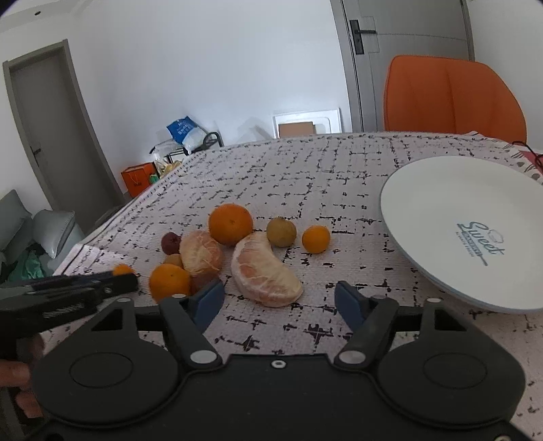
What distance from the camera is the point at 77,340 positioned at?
0.05m

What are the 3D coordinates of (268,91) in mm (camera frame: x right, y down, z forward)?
(-70, -918, 1589)

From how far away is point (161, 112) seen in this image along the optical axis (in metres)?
1.90

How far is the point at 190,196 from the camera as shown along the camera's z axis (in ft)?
1.21

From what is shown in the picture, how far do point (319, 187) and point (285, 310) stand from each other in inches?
6.56

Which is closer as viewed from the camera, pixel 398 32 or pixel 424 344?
pixel 424 344

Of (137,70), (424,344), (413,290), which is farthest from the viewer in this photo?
(137,70)

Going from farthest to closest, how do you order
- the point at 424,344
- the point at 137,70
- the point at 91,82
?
the point at 91,82, the point at 137,70, the point at 424,344

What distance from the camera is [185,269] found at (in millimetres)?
211

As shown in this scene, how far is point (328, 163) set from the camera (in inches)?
13.92

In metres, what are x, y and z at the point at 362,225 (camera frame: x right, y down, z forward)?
(0.080, 0.001, 0.233)

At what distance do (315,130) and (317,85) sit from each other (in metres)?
0.32

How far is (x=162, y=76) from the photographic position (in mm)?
1681

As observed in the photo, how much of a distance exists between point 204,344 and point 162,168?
2.27 m

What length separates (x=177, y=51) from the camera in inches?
59.79

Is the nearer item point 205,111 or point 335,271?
point 335,271

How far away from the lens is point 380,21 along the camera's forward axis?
3.519ft

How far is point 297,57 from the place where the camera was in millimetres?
1384

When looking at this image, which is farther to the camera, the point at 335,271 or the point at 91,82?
the point at 91,82

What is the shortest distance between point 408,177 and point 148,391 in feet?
0.84

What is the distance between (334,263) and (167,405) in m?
0.18

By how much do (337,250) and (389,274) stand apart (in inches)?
2.06

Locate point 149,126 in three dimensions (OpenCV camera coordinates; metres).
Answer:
(-1.208, -0.905, 2.018)
